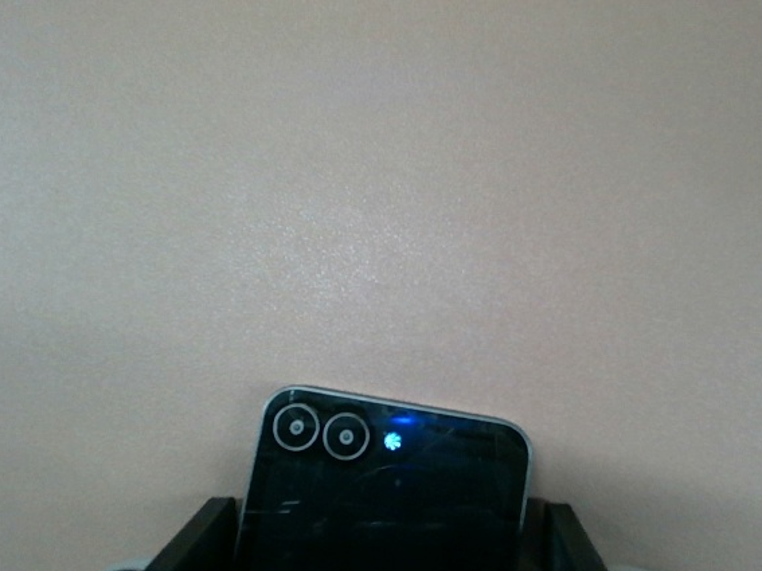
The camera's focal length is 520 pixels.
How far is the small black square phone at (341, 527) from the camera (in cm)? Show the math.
Actual size ≈ 7.2 cm
Edges: (242, 511), (516, 557)
Size in the image = √((516 - 242)² + (557 - 511)²) = 278 px
Distance = focal length × actual size / size in the image = 520 × 7.2 / 278 = 13.5 cm
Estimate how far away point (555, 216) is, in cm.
15.9
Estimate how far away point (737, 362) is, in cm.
15.3
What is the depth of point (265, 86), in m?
0.165
